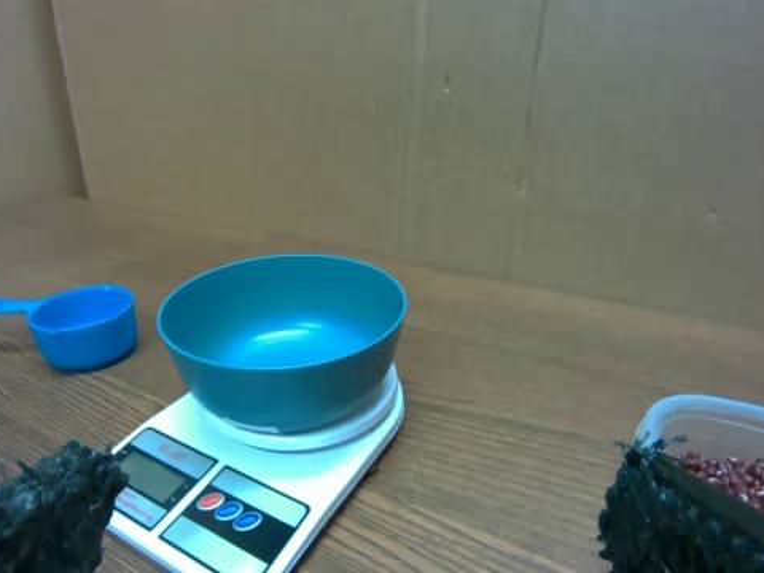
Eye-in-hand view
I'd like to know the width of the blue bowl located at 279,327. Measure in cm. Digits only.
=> 15.2
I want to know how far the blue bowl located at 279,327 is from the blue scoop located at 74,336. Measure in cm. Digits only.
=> 17.5
